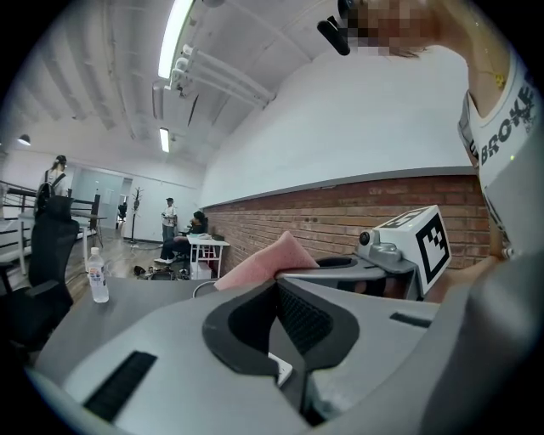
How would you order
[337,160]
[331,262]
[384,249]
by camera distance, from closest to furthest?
1. [384,249]
2. [331,262]
3. [337,160]

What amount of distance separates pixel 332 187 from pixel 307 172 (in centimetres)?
20.7

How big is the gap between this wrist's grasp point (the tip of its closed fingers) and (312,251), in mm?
854

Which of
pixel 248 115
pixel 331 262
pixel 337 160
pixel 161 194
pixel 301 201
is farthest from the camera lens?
pixel 161 194

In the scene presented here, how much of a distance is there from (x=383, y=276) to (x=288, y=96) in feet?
6.093

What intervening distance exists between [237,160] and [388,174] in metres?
2.018

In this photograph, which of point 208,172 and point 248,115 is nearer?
point 248,115

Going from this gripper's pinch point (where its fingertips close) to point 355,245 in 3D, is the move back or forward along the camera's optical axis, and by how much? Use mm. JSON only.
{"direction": "forward", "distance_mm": 563}

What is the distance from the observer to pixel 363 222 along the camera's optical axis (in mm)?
658

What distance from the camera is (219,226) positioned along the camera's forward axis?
2602 millimetres

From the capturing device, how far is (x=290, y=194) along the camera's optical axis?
1.142m

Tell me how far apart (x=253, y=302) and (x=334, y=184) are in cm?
86.4

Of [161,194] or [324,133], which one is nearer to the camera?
[324,133]

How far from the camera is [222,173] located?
2559 millimetres

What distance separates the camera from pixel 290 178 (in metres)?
0.983

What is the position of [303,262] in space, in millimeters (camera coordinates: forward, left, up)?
(127, -31, -48)

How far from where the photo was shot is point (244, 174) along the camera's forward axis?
1.664 m

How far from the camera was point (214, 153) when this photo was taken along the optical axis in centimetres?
362.3

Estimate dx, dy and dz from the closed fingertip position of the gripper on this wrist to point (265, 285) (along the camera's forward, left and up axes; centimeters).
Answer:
(-1.4, 1.4, -0.3)

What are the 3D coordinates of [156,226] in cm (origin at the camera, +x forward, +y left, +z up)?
(357.9, 405.0, -37.4)

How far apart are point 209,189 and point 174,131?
5.674 feet

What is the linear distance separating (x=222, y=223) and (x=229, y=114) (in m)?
2.240

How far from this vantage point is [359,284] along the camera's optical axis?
0.087 meters

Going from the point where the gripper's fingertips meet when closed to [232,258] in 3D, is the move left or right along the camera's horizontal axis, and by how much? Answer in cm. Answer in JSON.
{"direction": "left", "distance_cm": 63.8}

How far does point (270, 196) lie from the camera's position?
53.76 inches

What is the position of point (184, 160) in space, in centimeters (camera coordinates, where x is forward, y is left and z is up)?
(400.5, 326.7, 206.3)

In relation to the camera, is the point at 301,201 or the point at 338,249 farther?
the point at 301,201
